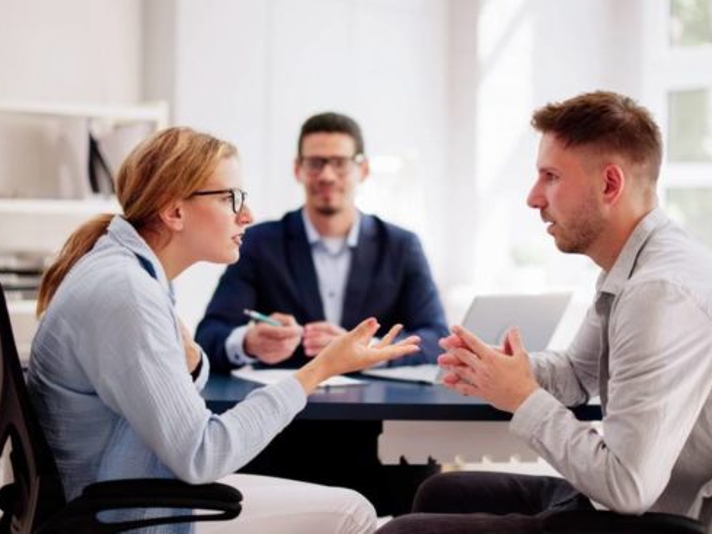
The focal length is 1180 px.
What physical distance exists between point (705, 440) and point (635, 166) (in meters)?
0.49

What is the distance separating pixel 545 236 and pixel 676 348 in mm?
3421

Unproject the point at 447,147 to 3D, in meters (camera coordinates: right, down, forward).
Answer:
(0.43, -0.55, 5.44)

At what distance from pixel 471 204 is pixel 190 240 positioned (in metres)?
3.26

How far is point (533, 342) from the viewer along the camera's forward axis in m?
2.91

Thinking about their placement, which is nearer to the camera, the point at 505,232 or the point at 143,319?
the point at 143,319

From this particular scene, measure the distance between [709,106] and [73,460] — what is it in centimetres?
360

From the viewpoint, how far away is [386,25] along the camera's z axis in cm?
526

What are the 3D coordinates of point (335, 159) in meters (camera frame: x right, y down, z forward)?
(-0.06, -0.33, 3.56)

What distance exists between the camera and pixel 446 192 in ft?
17.9

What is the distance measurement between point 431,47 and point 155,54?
130 cm

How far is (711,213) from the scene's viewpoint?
4.86m

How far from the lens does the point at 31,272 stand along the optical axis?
4326mm

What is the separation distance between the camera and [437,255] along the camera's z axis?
5.44m

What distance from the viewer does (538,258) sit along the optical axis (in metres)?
5.06

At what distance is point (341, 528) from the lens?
2.21m

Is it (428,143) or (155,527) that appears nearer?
(155,527)

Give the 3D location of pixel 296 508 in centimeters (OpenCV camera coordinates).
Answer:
(-11, 45, 219)

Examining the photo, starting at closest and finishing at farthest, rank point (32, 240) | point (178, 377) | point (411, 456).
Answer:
1. point (178, 377)
2. point (411, 456)
3. point (32, 240)

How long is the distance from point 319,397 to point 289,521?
0.47 metres

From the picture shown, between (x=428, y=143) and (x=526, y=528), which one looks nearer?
(x=526, y=528)

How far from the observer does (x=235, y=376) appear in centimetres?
297

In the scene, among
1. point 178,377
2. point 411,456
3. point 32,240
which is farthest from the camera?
point 32,240
